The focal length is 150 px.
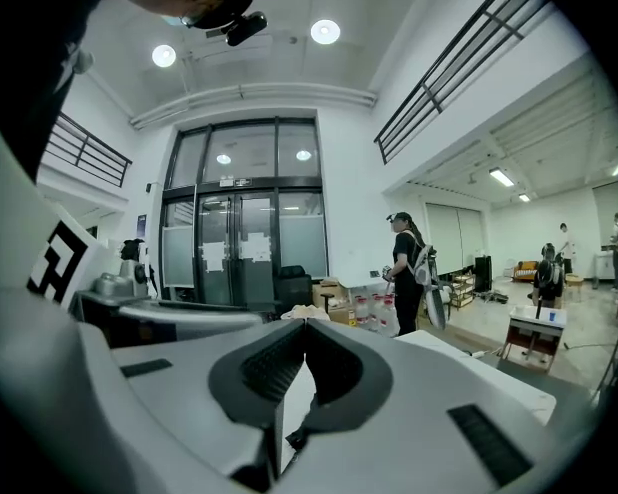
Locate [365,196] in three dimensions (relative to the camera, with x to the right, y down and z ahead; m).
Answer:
(1.083, -0.969, 2.712)

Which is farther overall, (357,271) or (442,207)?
(442,207)

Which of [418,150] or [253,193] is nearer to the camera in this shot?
[418,150]

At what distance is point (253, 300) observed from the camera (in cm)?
260.7

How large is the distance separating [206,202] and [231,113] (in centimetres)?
215.3

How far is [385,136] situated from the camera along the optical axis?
250.5cm

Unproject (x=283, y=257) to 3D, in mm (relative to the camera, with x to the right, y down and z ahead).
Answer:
(-466, 192, 2726)

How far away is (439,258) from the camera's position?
3.007 meters

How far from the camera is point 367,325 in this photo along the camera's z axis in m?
2.007

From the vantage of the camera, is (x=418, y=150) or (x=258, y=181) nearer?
(x=418, y=150)

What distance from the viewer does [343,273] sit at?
255.9 cm

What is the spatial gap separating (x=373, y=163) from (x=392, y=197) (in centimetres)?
81.9

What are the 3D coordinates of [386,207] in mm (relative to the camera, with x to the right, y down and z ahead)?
(1539, -784, 2753)

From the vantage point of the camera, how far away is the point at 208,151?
105.09 inches

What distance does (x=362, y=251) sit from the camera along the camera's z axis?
8.614 ft

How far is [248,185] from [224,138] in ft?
4.994

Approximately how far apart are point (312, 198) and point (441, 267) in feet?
11.612

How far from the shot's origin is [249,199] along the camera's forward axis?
2702 millimetres

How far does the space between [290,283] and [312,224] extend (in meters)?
1.273

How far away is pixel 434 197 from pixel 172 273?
6.167 meters

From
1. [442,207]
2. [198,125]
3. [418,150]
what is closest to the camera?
[418,150]

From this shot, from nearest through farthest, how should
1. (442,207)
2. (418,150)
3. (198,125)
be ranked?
(418,150)
(198,125)
(442,207)

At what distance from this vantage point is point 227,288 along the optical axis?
100.37 inches
